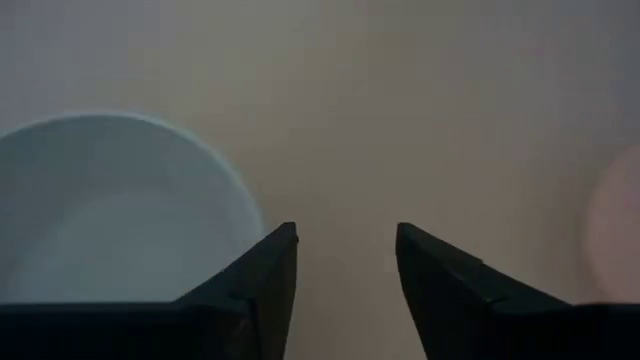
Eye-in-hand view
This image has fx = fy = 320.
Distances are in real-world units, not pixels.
What's the as-the-crow-flies distance from the spot at pixel x=167, y=15 to the spot at pixel x=71, y=160?
approximately 14.5cm
Can you estimate how far the spot at pixel x=366, y=20 is from the spot at pixel x=248, y=184?
approximately 17.0cm
Along the viewing direction, how far away is the spot at pixel x=167, y=15?
approximately 25.6cm
please estimate depth for the spot at pixel x=127, y=242
approximately 19.9cm
I'd like the distance from the camera to the spot at pixel x=327, y=182.
approximately 22.2cm
